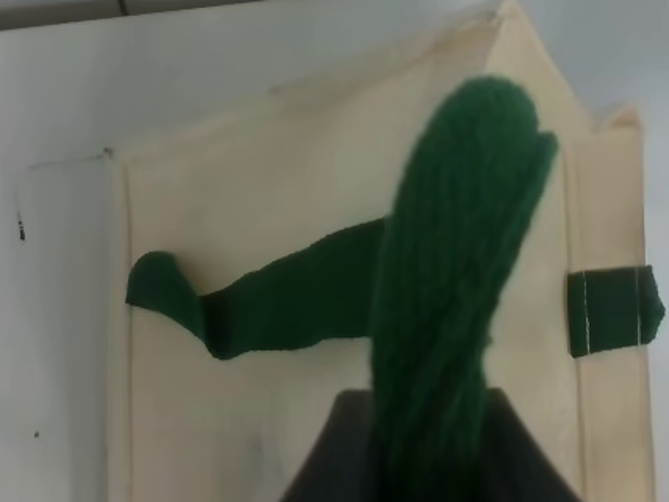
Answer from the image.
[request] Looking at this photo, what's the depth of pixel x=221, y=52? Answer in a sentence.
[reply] The distance between the lens and pixel x=221, y=52 is 49.0 cm.
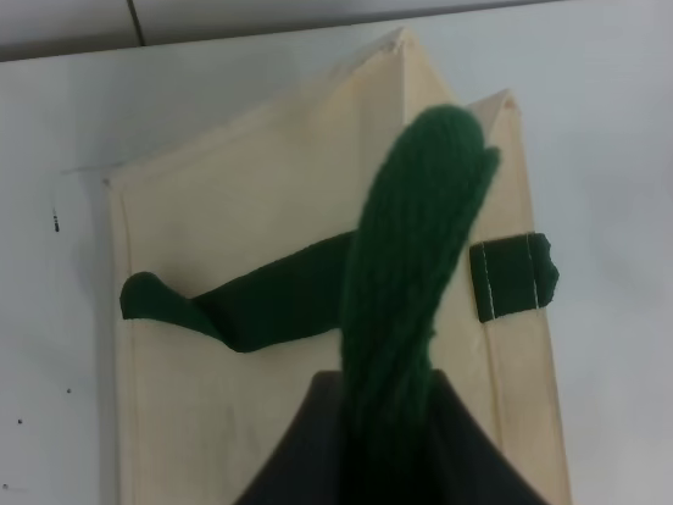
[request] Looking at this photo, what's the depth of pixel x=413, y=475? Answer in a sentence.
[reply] The distance between the lens and pixel x=413, y=475 is 9.9 cm.
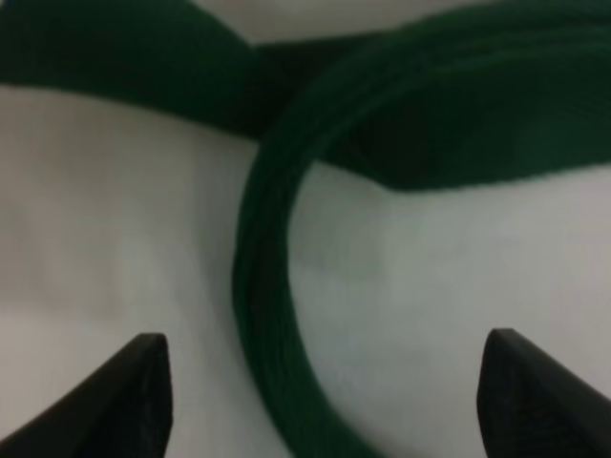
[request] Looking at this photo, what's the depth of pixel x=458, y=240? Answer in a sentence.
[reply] The distance between the lens and pixel x=458, y=240 is 15.7 cm.
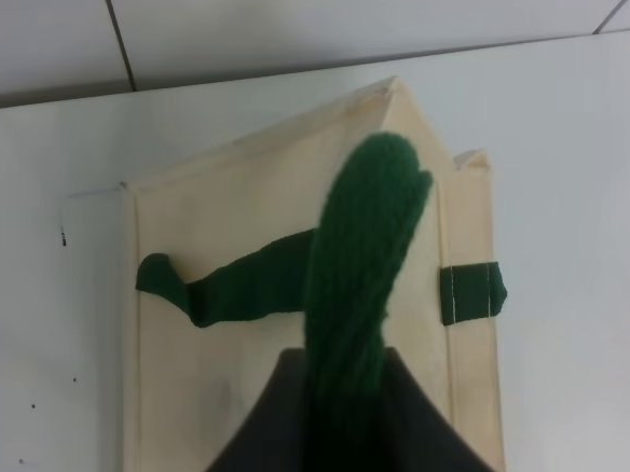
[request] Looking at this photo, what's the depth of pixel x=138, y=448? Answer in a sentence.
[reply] The distance between the lens and pixel x=138, y=448 is 41.8 cm.
